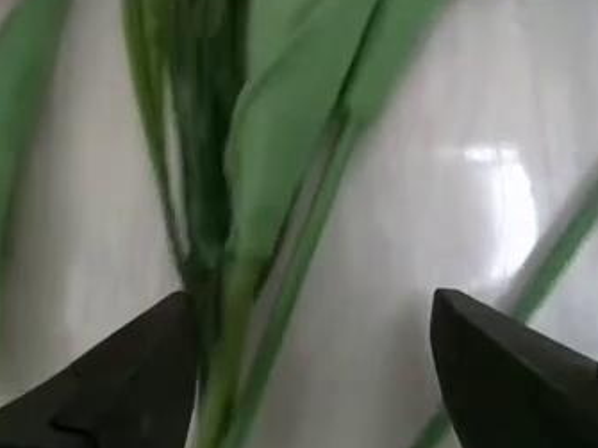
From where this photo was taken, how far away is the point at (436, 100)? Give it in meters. Maybe 0.131 m.
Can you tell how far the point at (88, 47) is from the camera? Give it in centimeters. That's 13.4 cm.
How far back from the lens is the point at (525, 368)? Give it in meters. 0.076 m, roughly.
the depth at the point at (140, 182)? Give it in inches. It's roughly 5.1 in from the lens.
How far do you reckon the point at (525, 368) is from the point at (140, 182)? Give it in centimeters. roughly 8.8 cm
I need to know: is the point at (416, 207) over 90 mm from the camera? Yes
